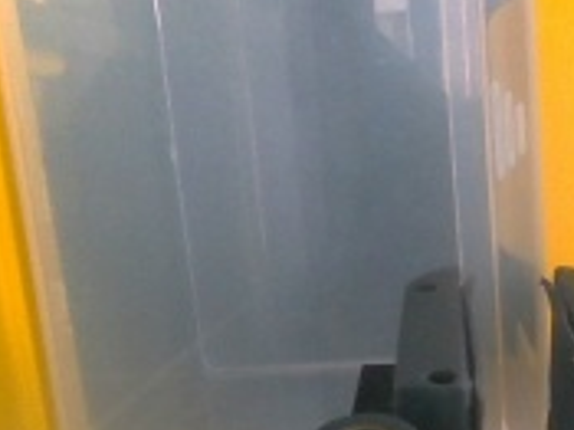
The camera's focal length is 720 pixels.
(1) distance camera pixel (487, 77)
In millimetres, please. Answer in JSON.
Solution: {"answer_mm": 88}
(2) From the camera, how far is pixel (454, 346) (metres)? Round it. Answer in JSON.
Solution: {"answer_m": 0.08}
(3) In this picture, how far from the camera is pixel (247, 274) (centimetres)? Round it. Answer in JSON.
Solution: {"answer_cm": 10}
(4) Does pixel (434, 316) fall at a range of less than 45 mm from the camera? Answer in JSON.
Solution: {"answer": false}
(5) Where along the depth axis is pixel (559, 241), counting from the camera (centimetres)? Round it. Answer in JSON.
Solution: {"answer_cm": 9}
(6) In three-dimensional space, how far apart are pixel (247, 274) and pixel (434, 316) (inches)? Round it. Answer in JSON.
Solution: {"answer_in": 1}
